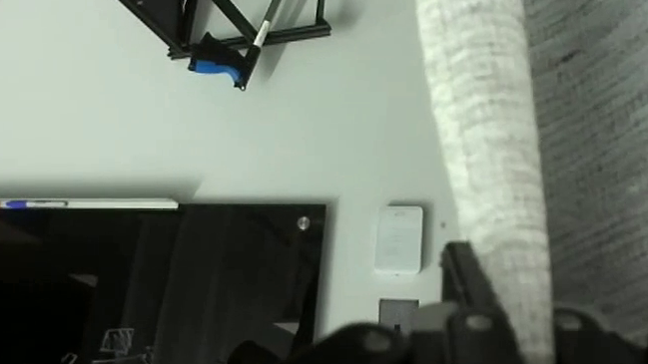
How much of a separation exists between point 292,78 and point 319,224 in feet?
1.06

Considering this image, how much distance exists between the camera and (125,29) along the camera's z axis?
5.321 feet

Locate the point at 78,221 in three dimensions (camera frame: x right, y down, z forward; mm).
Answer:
(-486, 80, 1462)

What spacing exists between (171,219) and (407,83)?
52.3cm

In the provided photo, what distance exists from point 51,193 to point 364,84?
0.68 meters

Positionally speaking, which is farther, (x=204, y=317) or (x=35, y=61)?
(x=35, y=61)

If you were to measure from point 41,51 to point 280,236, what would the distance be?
75.0 centimetres

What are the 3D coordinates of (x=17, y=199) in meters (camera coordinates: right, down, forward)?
(-0.628, 0.037, 1.517)

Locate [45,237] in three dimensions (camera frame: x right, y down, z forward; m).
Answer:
(-0.554, 0.112, 1.469)

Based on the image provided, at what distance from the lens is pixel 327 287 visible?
4.187ft

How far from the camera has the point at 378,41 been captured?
57.13 inches

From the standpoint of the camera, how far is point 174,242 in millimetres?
1390

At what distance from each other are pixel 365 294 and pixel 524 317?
1139 millimetres

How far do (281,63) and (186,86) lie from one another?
0.673 feet

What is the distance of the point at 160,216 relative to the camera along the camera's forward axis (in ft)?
4.66

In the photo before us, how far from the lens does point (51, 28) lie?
5.504 feet

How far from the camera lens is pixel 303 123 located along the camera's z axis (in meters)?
1.42

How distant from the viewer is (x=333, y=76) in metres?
1.45

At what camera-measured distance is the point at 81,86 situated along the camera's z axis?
5.227 ft
